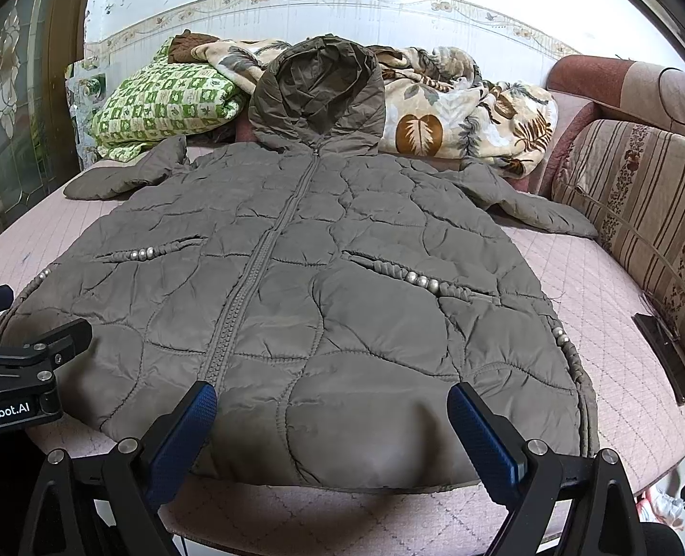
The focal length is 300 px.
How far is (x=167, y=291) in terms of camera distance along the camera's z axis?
7.38 inches

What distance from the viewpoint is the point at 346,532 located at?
4.18 inches

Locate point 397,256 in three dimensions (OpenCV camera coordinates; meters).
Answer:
(0.047, -0.019, 0.251)

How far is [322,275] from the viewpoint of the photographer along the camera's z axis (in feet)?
0.718

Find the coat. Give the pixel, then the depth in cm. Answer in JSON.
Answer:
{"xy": [318, 286], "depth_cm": 20.8}

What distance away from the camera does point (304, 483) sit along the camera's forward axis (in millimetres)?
106

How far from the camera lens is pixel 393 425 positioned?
4.97 inches

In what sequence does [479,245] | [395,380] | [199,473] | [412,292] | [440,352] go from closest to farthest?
[199,473] < [395,380] < [440,352] < [412,292] < [479,245]

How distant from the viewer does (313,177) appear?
0.440m

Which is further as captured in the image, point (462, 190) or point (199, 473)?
point (462, 190)

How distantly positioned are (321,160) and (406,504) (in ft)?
1.732

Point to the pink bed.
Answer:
(615, 353)

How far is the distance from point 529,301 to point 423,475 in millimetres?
173

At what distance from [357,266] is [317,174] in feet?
0.906

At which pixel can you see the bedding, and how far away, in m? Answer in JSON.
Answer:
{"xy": [457, 109], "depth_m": 0.587}

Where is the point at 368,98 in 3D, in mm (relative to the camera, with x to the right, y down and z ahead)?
(54, -358, 505)

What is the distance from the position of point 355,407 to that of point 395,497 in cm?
5.9

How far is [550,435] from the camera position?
0.118 m

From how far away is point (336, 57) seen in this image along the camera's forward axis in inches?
18.28

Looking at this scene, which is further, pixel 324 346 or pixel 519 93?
pixel 519 93
